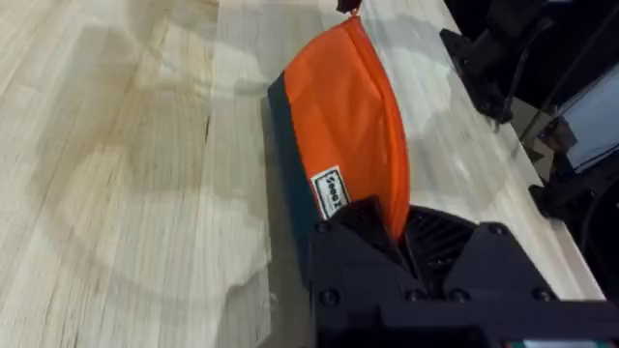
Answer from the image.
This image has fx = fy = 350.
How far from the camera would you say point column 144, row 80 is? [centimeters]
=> Roughly 28.4cm from the viewpoint.
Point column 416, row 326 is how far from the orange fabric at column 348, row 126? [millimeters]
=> 131mm
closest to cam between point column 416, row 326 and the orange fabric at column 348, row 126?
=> Point column 416, row 326, I think.
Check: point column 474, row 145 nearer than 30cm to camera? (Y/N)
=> N
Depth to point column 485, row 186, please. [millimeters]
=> About 398mm.
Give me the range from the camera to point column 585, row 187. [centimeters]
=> It's about 41.2cm away.
